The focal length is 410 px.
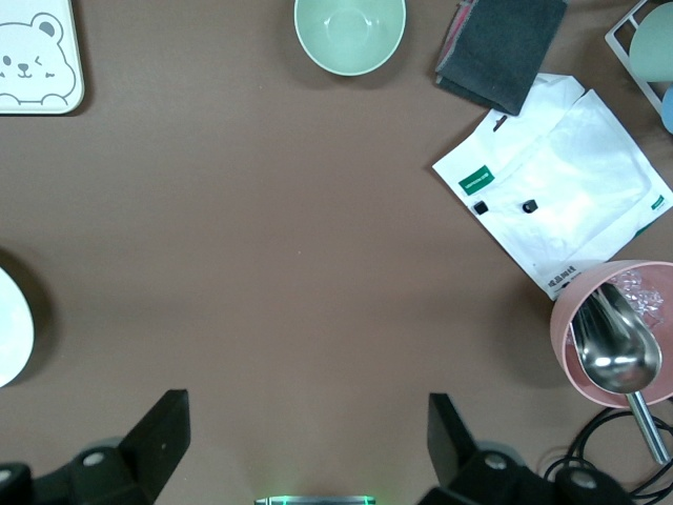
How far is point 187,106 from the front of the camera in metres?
0.50

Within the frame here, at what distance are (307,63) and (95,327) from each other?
0.46 meters

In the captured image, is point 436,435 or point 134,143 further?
point 134,143

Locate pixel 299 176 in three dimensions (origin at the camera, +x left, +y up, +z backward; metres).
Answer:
(0.051, 0.100, -0.523)

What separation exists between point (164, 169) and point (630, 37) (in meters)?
0.60

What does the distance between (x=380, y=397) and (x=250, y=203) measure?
0.34 m

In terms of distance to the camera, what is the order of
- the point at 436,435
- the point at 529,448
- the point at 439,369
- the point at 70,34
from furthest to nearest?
the point at 529,448 → the point at 439,369 → the point at 70,34 → the point at 436,435

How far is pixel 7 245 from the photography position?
21.12 inches

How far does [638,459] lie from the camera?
25.70 inches

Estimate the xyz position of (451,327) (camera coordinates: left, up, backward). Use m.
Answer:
(-0.161, -0.105, -0.583)

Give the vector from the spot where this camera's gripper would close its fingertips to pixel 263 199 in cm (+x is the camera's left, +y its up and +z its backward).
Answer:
(8.8, 13.1, -36.6)

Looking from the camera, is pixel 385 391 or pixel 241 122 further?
pixel 385 391

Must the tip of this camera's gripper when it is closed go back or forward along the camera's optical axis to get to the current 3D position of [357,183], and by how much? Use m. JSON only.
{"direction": "forward", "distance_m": 0.364}

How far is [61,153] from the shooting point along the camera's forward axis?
20.01 inches

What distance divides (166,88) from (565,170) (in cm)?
51.4

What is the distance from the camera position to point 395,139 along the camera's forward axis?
514 millimetres

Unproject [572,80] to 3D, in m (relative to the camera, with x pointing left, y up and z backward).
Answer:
(-0.290, 0.216, -0.500)

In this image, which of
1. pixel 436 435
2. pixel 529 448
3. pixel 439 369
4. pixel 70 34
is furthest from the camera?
pixel 529 448

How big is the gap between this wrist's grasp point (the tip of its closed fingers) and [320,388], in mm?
461

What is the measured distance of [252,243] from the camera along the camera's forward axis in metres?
0.54

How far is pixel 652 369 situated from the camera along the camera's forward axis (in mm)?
505

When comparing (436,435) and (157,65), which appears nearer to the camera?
(436,435)

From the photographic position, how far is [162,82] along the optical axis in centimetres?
49.0

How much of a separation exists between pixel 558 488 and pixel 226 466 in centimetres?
64.8

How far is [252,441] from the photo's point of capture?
2.047ft

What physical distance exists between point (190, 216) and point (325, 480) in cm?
46.0

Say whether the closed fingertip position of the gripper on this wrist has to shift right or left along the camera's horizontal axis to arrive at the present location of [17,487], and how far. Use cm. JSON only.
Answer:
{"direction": "left", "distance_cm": 6.5}
